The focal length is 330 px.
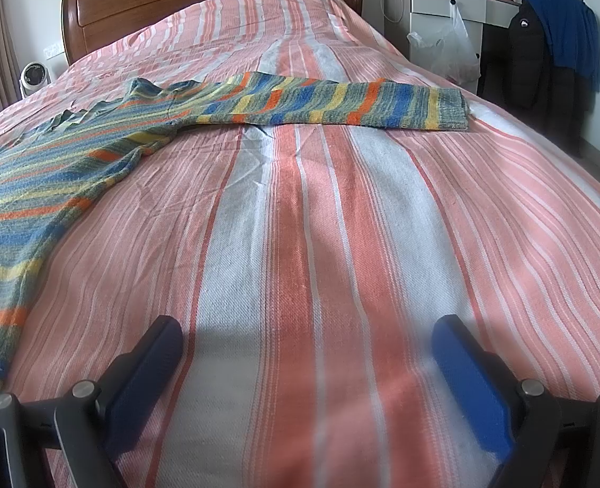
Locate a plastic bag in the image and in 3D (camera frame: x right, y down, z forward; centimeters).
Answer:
(451,45), at (70.7, -91.7, 121.2)

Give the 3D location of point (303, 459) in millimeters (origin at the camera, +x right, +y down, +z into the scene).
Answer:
(1, 58, 75)

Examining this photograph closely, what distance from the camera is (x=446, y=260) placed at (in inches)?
4.99

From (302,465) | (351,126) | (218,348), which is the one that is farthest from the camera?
(351,126)

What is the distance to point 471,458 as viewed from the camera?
0.221 ft

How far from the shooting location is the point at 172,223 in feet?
0.525

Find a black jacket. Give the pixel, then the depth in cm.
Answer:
[531, 51], 111.3 cm

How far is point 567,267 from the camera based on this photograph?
0.109 metres

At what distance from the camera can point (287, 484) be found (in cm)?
6.9

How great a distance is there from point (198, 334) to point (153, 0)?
198.0 centimetres

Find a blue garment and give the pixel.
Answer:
(565,24)

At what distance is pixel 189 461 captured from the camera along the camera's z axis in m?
0.074

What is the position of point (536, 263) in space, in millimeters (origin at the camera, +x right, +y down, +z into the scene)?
(103, 10, 116)

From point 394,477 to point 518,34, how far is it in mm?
1852

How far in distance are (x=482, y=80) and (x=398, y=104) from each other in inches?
63.49

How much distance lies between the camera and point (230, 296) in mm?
122

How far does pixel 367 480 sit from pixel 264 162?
0.576ft

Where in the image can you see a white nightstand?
(438,3)

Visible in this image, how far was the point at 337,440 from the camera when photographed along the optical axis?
0.260ft

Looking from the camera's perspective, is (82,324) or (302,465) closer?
(302,465)

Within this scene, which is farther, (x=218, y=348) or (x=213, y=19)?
(x=213, y=19)
